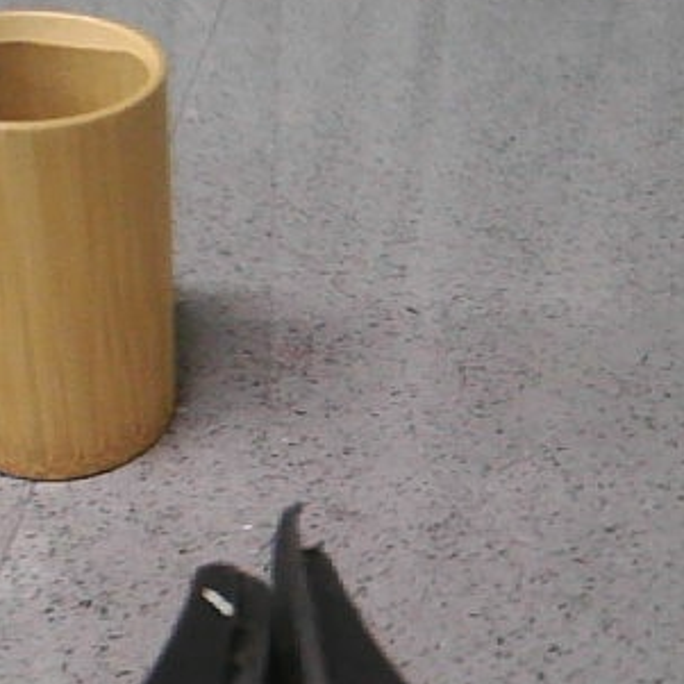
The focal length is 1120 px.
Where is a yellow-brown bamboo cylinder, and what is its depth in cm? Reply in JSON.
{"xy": [12, 217], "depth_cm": 30.8}
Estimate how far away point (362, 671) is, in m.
0.089
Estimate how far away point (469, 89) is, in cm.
61.3
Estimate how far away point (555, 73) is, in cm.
62.7
